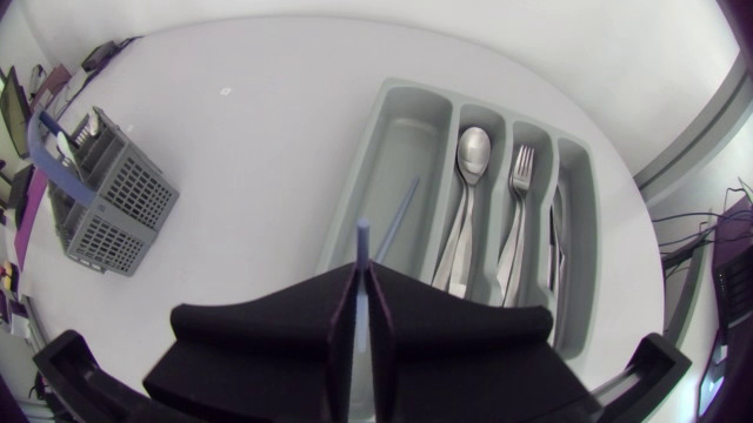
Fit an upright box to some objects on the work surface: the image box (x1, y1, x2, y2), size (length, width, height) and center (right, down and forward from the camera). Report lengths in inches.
gray cutlery tray: [316, 79, 599, 358], [11.6, 9.8, 2.3], [4.7, 0.1, 10.1] in

